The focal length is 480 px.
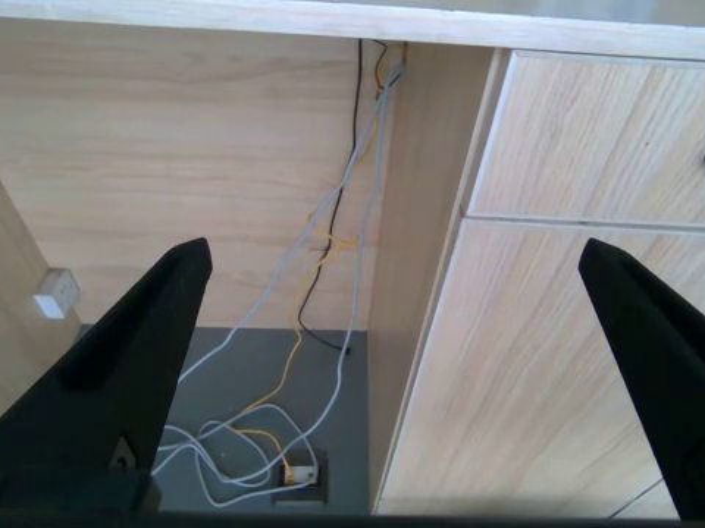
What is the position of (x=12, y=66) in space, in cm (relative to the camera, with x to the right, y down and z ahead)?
(-58.1, -33.9, 87.1)

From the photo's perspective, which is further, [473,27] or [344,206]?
[344,206]

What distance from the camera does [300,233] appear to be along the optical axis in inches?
43.85

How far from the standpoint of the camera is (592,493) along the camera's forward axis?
776 millimetres

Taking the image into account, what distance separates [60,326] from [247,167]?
2.174 ft

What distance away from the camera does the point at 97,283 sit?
4.137ft

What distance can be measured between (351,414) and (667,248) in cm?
95.2

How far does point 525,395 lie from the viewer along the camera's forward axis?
0.547 meters

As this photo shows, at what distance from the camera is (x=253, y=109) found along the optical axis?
910 millimetres

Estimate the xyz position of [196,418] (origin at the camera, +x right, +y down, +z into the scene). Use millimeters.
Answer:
(-375, 378, 1191)

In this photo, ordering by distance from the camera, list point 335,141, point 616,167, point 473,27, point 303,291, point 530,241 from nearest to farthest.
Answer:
point 473,27
point 616,167
point 530,241
point 335,141
point 303,291

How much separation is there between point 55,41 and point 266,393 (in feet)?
2.785

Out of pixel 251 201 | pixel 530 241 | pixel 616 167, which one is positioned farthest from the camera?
pixel 251 201

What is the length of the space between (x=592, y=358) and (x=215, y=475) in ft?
3.000

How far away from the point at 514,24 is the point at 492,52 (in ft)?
0.234

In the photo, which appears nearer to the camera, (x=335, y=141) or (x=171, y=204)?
(x=335, y=141)

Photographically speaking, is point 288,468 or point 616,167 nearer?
point 616,167

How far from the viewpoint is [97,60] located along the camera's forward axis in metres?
0.859

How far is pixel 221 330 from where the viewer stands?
53.17 inches

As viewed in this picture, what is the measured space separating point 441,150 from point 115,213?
869 millimetres

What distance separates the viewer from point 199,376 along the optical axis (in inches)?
49.68

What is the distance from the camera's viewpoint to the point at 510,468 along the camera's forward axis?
0.717 metres

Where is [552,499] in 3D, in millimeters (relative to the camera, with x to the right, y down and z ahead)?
(336, 395, 803)
